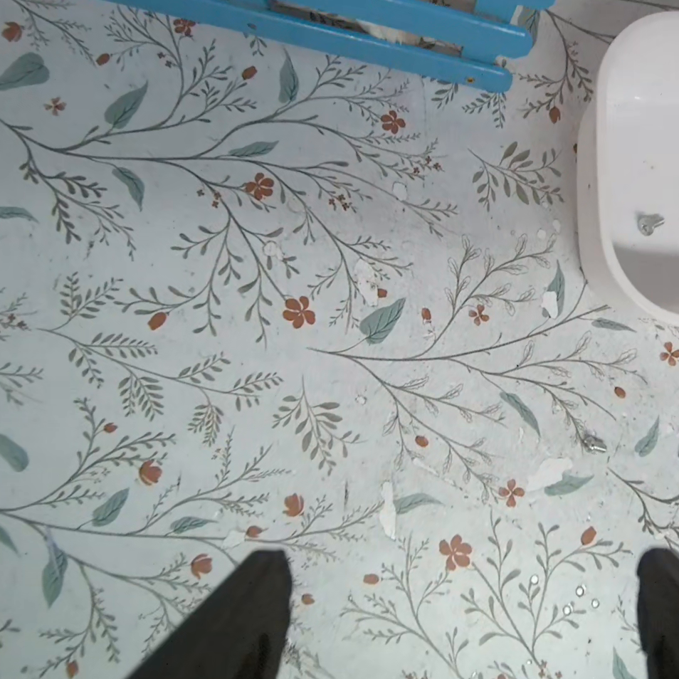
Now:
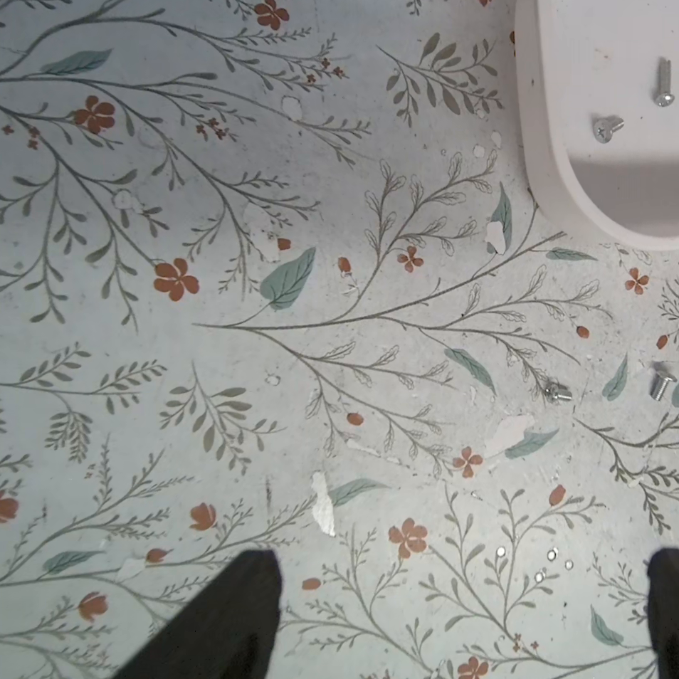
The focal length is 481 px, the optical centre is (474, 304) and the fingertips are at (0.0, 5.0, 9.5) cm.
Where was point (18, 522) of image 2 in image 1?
[159, 486]
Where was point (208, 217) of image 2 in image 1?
[328, 267]
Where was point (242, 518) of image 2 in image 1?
[323, 511]
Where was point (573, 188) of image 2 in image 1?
[614, 269]
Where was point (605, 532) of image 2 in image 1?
[630, 577]
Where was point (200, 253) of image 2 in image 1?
[319, 294]
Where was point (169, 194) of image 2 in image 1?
[302, 247]
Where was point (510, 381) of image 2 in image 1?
[553, 427]
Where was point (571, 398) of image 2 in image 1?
[606, 449]
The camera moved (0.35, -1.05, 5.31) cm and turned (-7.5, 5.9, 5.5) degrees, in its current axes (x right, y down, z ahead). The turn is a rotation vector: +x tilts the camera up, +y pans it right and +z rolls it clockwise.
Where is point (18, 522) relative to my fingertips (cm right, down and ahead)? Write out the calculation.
Same point in image 1: (159, 486)
Lens distortion: small
Corrected for the turn = (159, 486) rotated by (7.5, -5.9, -5.5) degrees = (117, 460)
Parallax in x = 117 - 18 = 99 px
Pixels from centre = 117 - 474 = -357 px
Depth = (focal length × move right - pixels from centre × move ahead) / parallax = (481 × 0.35 - (-357) × 5.31) / 99 = (168.35 - (-1895.67)) / 99 = 2064.02 / 99 = 20.8 cm
Right of the camera ≈ -19.8 cm
Down from the camera ≈ 9.0 cm
From the fingertips = (right, down, depth) - fingertips = (-19.8, 9.0, 20.8) - (0.0, 5.0, 9.5) = (-19.8, 4.0, 11.3) cm
If I closed now, would that point be between the fingertips? no
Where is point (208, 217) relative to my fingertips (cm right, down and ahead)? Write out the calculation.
Same point in image 1: (328, 267)
Lens distortion: small
Corrected for the turn = (328, 267) rotated by (7.5, -5.9, -5.5) degrees = (263, 218)
Parallax in x = 263 - 208 = 55 px
Pixels from centre = 263 - 474 = -211 px
Depth = (focal length × move right - pixels from centre × move ahead) / parallax = (481 × 0.35 - (-211) × 5.31) / 55 = (168.35 - (-1120.41)) / 55 = 1288.76 / 55 = 23.4 cm
Right of the camera ≈ -12.9 cm
Down from the camera ≈ -4.0 cm
From the fingertips = (right, down, depth) - fingertips = (-12.9, -4.0, 23.4) - (0.0, 5.0, 9.5) = (-12.9, -9.0, 13.9) cm
If I closed now, would that point be between the fingertips? no
